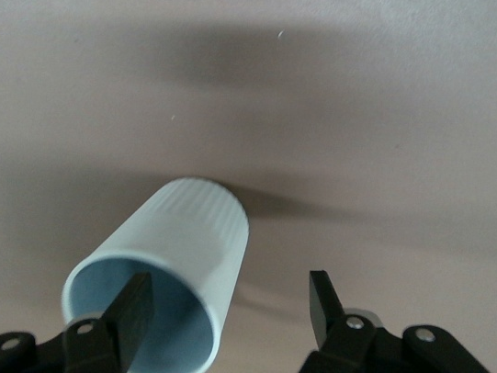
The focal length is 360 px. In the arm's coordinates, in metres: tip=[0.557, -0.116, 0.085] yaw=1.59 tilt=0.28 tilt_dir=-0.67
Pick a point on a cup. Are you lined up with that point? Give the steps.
Cup: pixel (183, 235)
Spot straight below the gripper: (261, 197)
Error right in the picture ~ -0.028 m
Error up in the picture ~ 0.014 m (measured parallel to the ground, though from here the point appears below the landing spot)
Picture right, in the arm's axes = (cos(yaw), sin(yaw)) = (cos(1.59), sin(1.59)) = (-0.019, 1.000)
Picture up, in the arm's axes = (-sin(yaw), cos(yaw)) = (-1.000, -0.019)
Move = error right * picture right + error up * picture up = -0.028 * (-0.019, 1.000) + 0.014 * (-1.000, -0.019) = (-0.013, -0.028) m
New position = tip + move = (0.557, -0.116) + (-0.013, -0.028) = (0.544, -0.144) m
Length of the move = sqrt((-0.013)**2 + (-0.028)**2) = 0.031 m
Lined up (within 0.02 m)? 0.031 >= 0.02, so no
